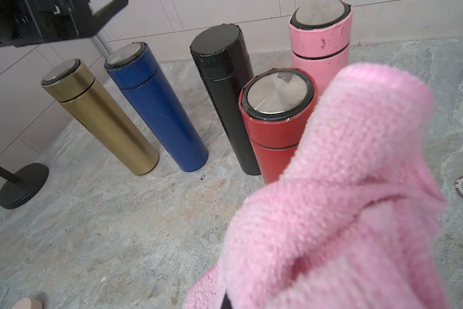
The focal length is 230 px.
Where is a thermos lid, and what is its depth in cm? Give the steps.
Pixel: (219, 52)
Edges: (194, 62), (244, 42)
Size in the image = sqrt((244 - 194)**2 + (62 - 42)**2) = 54 px
True size ~ 5.6 cm
Depth = focal length * true size / size in the image = 230 * 5.6 / 54 = 23.9 cm
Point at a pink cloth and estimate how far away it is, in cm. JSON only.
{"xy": [294, 234], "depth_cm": 6.0}
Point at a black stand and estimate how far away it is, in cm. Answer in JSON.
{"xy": [25, 182], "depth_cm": 54.9}
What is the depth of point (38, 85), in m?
0.677
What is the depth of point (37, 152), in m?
0.683
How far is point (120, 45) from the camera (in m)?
0.756
